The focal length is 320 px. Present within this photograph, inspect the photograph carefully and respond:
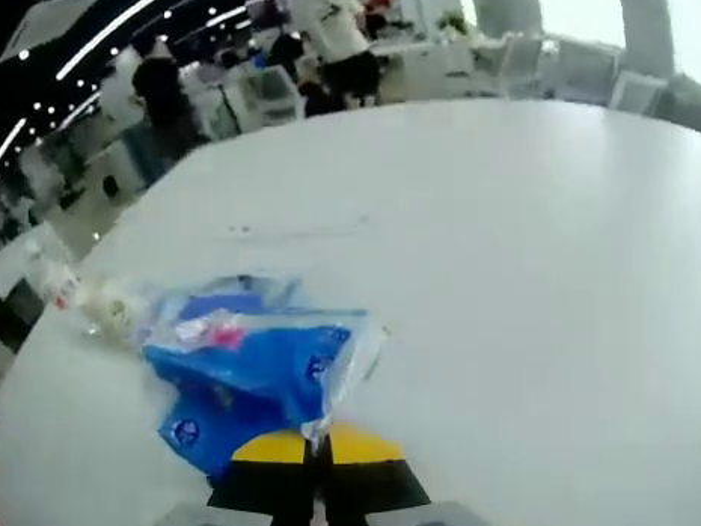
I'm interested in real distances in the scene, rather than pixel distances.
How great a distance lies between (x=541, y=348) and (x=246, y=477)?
0.250 meters

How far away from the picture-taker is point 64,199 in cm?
342.7

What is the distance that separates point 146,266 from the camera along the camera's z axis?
0.462 metres

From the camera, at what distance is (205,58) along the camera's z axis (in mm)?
2668

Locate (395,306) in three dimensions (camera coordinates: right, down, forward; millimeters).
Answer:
(43, 40, 297)

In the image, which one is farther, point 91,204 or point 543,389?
point 91,204

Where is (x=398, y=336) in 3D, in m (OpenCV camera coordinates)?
(0.043, 0.063, 0.271)

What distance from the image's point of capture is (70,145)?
10.835ft

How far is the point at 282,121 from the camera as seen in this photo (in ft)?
7.800

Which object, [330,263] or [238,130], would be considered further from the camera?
[238,130]

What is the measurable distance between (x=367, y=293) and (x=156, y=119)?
2839 mm

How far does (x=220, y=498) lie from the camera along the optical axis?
0.055 metres

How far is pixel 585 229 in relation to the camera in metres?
0.321

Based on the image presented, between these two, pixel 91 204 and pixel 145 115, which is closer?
pixel 145 115

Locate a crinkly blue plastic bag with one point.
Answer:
[254,360]

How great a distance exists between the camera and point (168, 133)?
2.339 meters

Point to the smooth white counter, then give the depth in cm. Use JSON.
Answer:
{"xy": [551, 281], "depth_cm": 27.9}

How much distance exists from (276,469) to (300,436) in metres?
0.019

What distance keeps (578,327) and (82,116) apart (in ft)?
18.544
